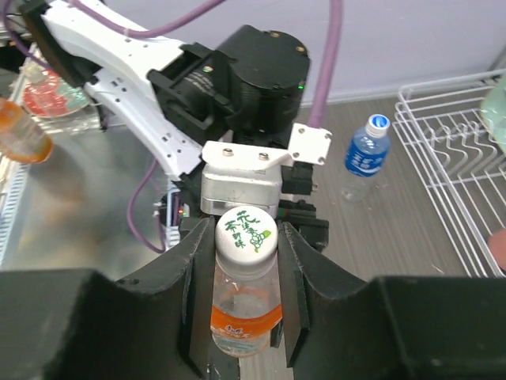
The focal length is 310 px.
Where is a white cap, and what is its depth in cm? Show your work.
Position in the image: (247, 229)
Edges: (246, 206), (246, 279)
Apparent size = 279 − 206 = 73 px
Actual size ≈ 3.4 cm
Depth = focal length × actual size / apparent size = 310 × 3.4 / 73 = 14.4 cm
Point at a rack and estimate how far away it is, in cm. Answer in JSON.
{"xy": [457, 158], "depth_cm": 65.3}
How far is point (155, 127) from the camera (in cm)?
47.1
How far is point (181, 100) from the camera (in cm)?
27.3
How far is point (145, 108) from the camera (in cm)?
46.0
